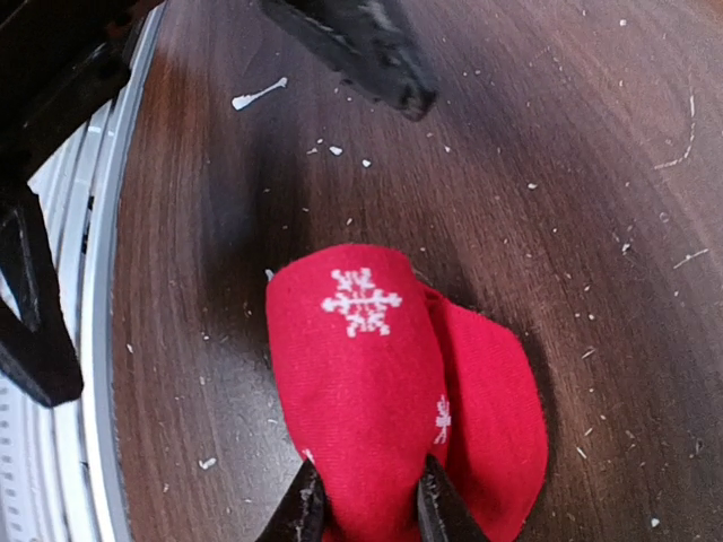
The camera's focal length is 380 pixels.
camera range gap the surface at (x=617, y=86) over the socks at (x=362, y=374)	5.0 cm
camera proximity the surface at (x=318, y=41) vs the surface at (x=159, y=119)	the surface at (x=318, y=41)
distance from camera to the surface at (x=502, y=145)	13.2 cm
